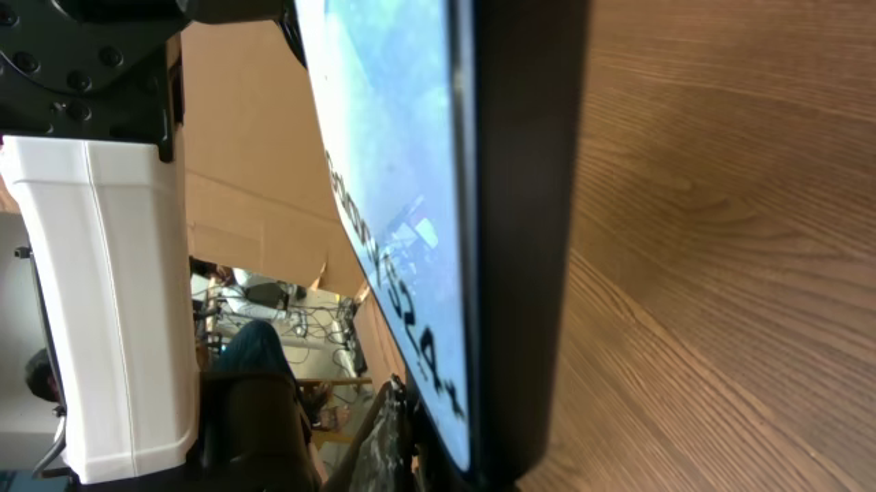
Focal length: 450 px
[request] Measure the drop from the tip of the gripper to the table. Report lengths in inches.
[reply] 13.3 inches
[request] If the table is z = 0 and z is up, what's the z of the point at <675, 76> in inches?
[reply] 0.0 inches
